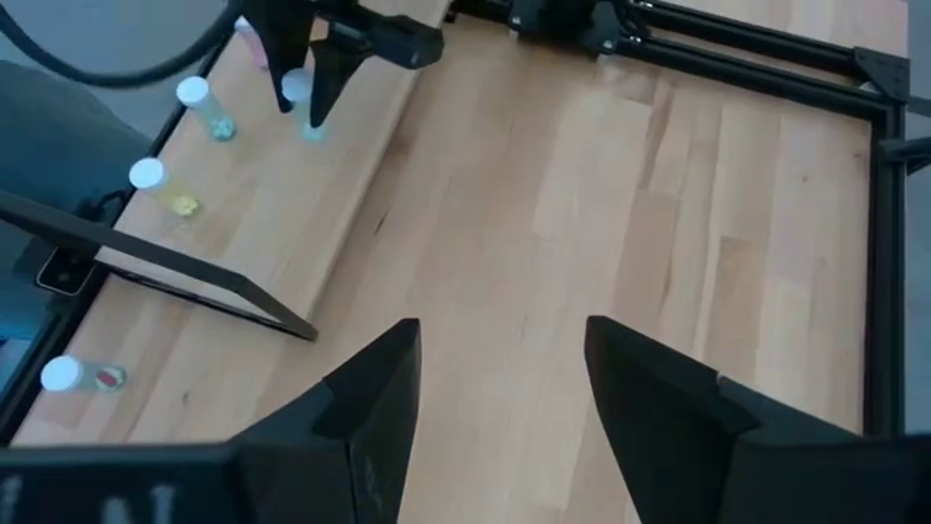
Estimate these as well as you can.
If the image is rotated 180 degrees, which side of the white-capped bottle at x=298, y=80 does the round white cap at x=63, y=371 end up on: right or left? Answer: Right.
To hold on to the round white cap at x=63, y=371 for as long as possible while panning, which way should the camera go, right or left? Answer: Left.
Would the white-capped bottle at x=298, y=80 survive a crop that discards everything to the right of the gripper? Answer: Yes.
